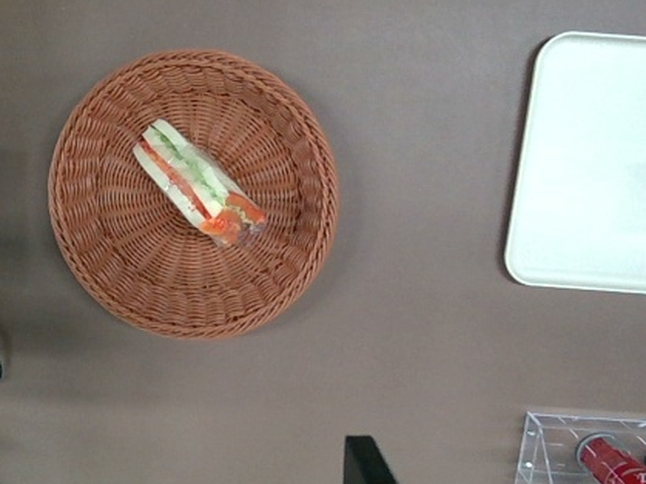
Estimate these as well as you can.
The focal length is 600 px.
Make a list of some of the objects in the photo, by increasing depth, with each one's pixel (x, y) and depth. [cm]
wrapped sandwich: [202, 191], 53.9 cm
round wicker basket: [117, 235], 65.4 cm

